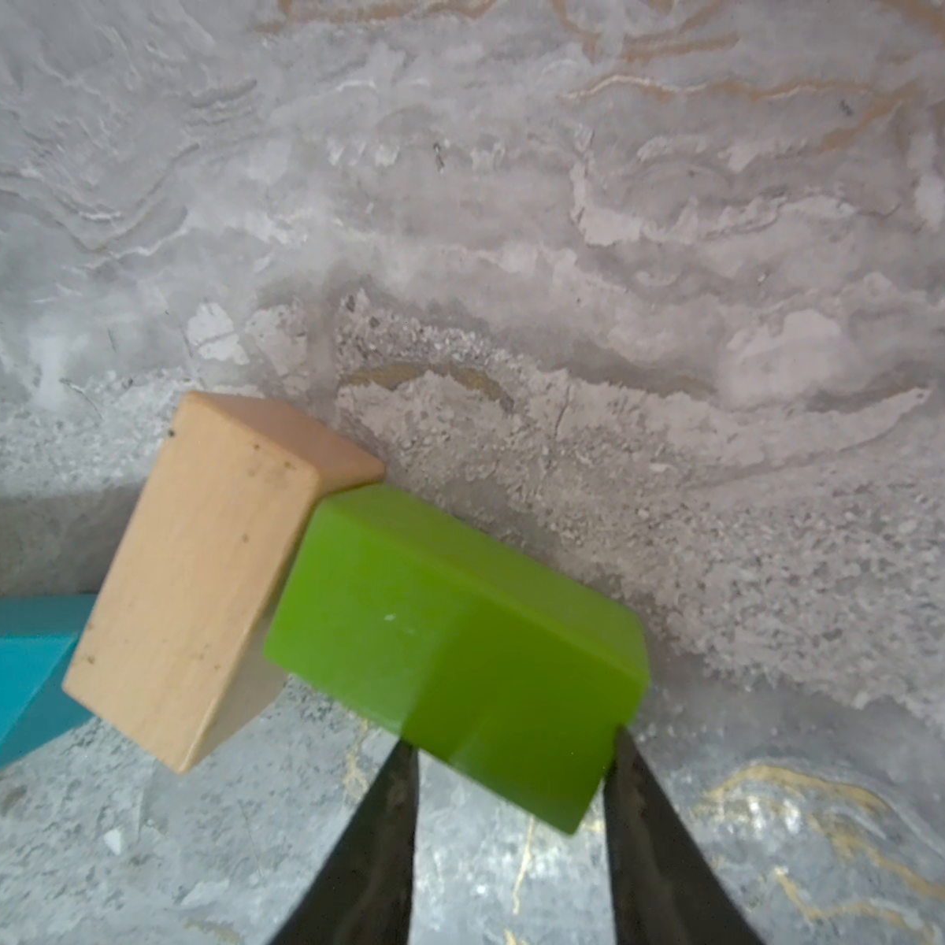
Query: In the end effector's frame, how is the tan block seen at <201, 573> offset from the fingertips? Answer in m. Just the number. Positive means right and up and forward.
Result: [-0.057, 0.030, 0.013]
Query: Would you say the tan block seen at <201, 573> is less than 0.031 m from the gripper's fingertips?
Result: no
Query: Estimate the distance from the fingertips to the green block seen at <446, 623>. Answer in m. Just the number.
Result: 0.031
